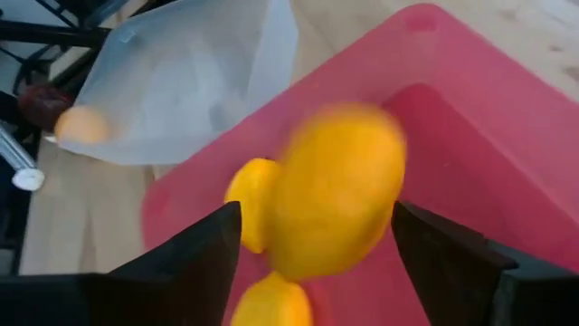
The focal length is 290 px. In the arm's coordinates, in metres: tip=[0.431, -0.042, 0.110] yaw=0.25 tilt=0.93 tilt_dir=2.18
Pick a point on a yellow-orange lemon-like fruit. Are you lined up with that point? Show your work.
Yellow-orange lemon-like fruit: at (339, 189)
Where the gripper would land if lowered straight down: (323, 214)
Gap right in the picture ≈ 0.006 m
Gap up in the picture ≈ 0.009 m
Picture right, in the arm's axes = (cos(yaw), sin(yaw)) = (cos(0.25), sin(0.25)) = (0.969, 0.247)
Picture up, in the arm's axes = (-sin(yaw), cos(yaw)) = (-0.247, 0.969)
Move = gap right × picture right + gap up × picture up = 0.006 × (0.969, 0.247) + 0.009 × (-0.247, 0.969) = (0.004, 0.010) m
Goal = tip + move = (0.431, -0.042) + (0.004, 0.010) = (0.435, -0.032) m
Distance to move = √(0.004² + 0.010²) = 0.011 m
Lined up (within 0.02 m)? 0.011 < 0.02, so yes
